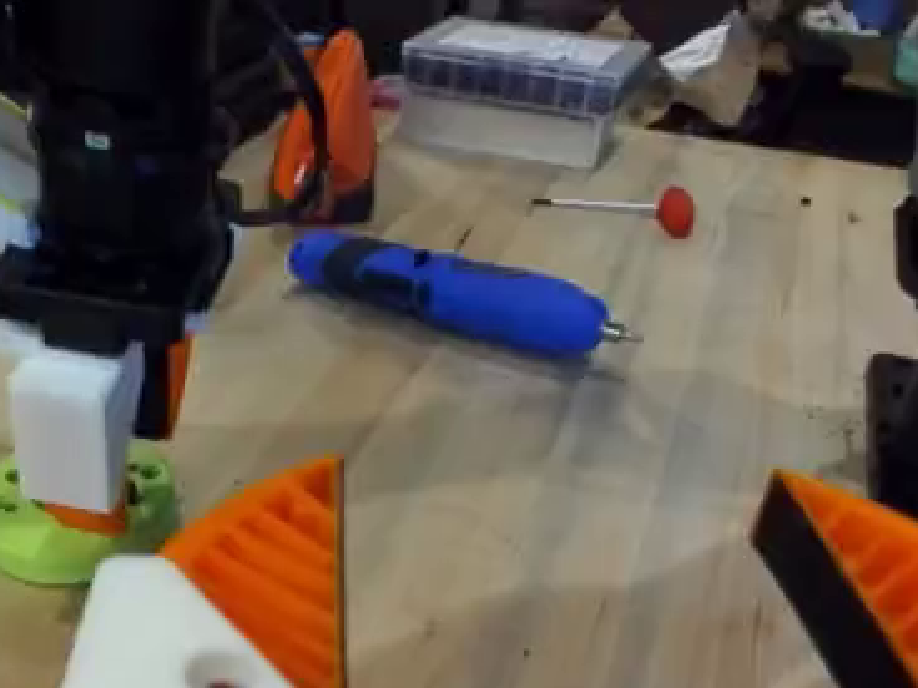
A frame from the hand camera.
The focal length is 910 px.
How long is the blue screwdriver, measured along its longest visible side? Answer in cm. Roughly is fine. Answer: 23 cm
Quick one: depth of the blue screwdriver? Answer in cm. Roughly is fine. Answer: 53 cm
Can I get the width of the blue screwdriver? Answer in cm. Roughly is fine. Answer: 4 cm
